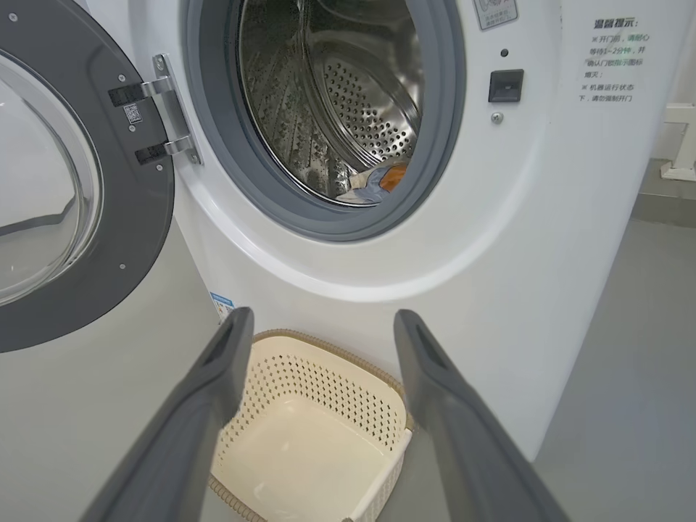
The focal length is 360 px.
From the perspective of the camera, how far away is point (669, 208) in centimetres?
80.6

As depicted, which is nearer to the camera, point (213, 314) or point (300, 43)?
point (300, 43)

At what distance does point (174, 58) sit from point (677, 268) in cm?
95.7

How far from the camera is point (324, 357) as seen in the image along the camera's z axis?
49.6cm

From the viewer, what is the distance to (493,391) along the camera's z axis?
1.326 ft

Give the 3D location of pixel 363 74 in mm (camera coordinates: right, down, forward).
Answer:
(26, -316, 599)

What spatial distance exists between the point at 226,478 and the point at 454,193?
0.463 m

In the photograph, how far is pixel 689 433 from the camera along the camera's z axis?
474 mm

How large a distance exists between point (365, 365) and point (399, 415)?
6.9 centimetres

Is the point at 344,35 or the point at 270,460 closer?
the point at 270,460

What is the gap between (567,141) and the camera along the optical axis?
243mm

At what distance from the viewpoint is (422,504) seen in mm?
429

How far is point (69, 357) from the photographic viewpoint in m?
0.699

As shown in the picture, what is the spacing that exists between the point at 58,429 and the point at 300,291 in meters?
0.503

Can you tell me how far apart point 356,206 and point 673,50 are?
0.322m

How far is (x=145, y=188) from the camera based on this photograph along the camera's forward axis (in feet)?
1.413

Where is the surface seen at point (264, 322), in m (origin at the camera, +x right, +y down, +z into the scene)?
(-0.141, 0.104, 0.587)

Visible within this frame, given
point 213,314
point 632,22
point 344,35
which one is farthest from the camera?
point 213,314

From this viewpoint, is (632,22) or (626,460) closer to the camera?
(632,22)

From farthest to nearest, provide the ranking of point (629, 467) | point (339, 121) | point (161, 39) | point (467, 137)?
point (339, 121) > point (629, 467) > point (161, 39) > point (467, 137)

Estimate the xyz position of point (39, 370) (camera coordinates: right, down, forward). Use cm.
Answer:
(-65.3, 23.3, 67.4)

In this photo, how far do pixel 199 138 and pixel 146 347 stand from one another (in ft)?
1.597

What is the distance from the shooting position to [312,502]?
0.437 m
